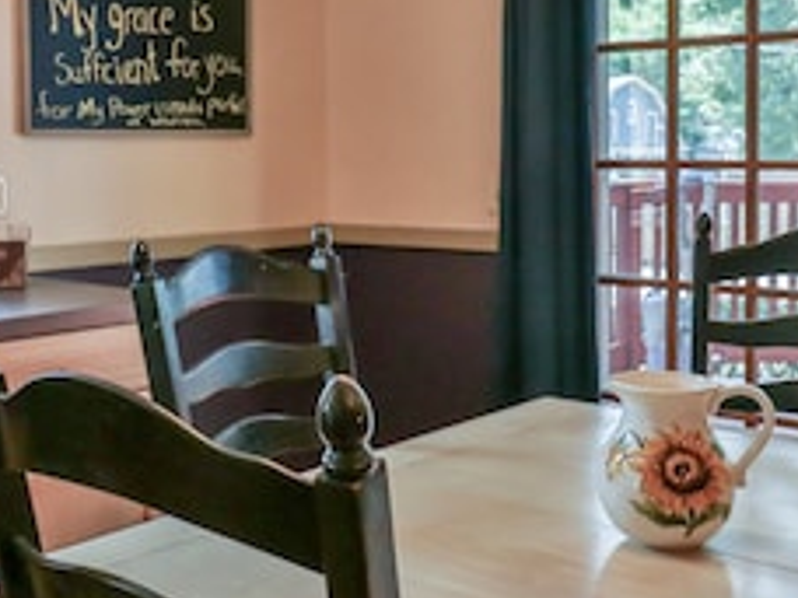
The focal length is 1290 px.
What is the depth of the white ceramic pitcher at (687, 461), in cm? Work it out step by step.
Endpoints: (678, 371), (678, 552)
Physical size ≈ 20.7 cm
Size in pixels = 552 − 371 = 181 px
Distance = focal length × physical size / size in pixels = 1290 × 20.7 / 181 = 147.5 cm
